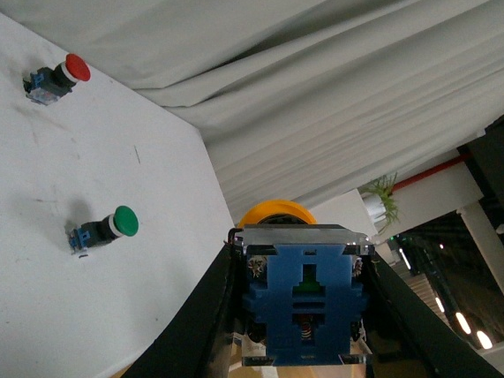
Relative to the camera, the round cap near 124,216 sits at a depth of 40.8 centimeters.
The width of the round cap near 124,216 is 3.4 centimeters.
